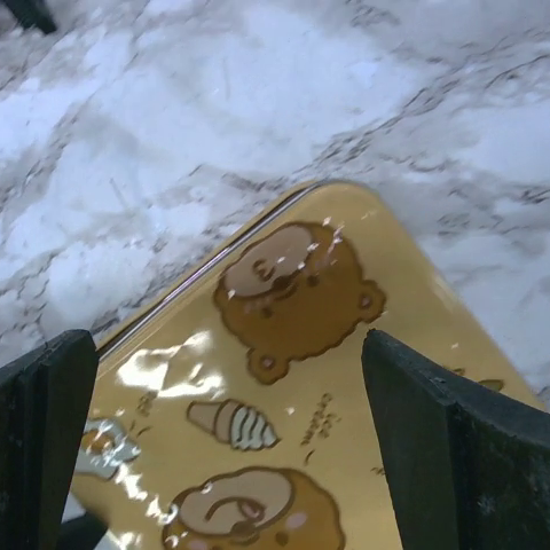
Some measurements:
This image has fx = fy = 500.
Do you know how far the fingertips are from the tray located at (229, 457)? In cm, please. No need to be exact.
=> Approx. 8 cm.
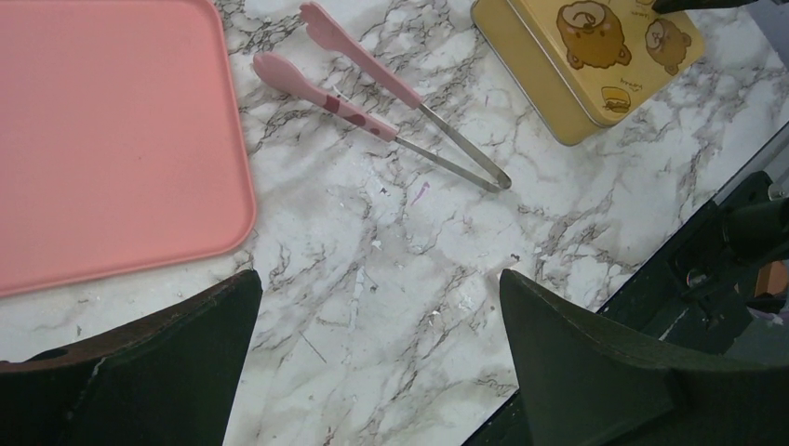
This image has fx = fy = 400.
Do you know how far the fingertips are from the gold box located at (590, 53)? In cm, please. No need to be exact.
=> Approx. 34 cm.
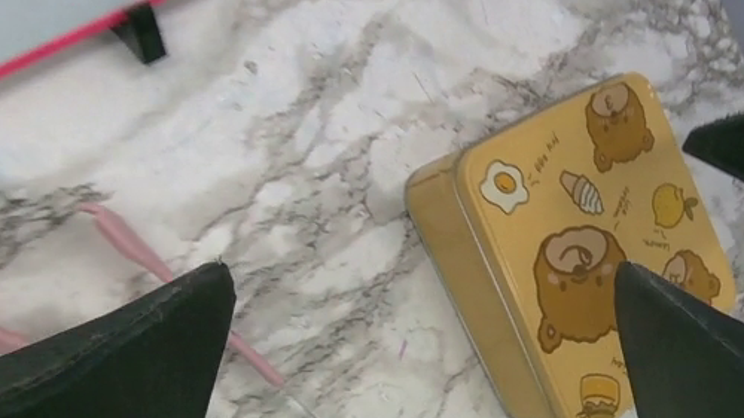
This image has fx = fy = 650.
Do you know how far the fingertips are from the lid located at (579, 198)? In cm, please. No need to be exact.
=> Approx. 26 cm.
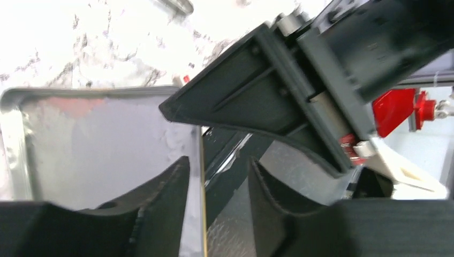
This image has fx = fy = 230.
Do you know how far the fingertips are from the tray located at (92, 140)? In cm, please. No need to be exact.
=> Approx. 19 cm.
